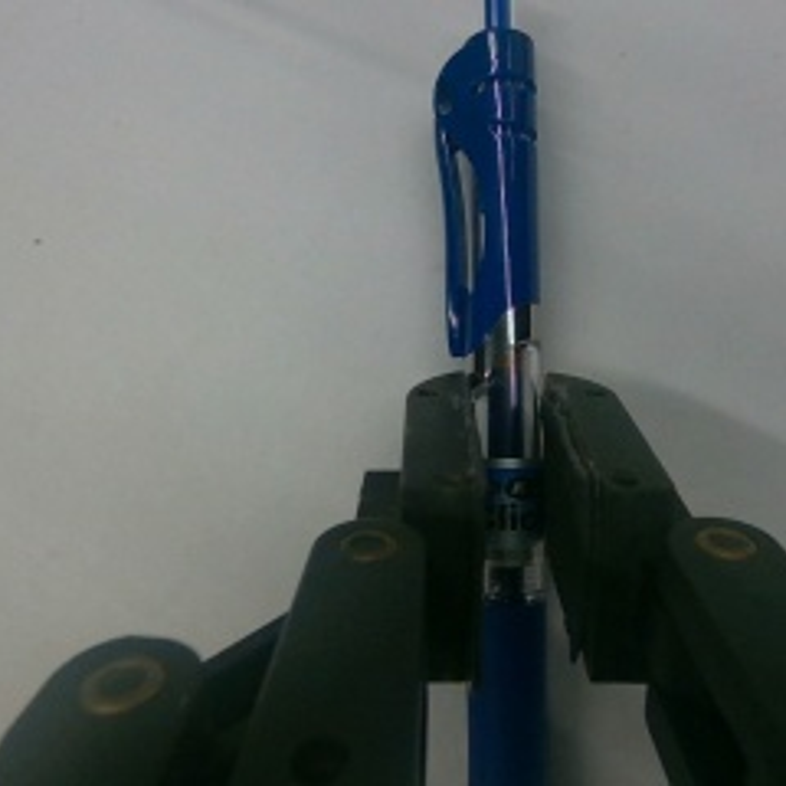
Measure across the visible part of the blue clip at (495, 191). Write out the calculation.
Physical span ≈ 1.2 cm
Endpoints: (443, 191), (535, 191)
Apparent span = 535 - 443 = 92 px
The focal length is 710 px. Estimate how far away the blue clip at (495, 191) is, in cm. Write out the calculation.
Distance from the camera = focal length * physical span / apparent span = 710 * 1.2 / 92 = 9.3 cm
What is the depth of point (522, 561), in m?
0.089
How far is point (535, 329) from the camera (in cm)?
9.1
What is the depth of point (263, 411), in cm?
12.4
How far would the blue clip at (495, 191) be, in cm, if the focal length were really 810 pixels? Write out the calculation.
Distance from the camera = focal length * physical span / apparent span = 810 * 1.2 / 92 = 10.6 cm
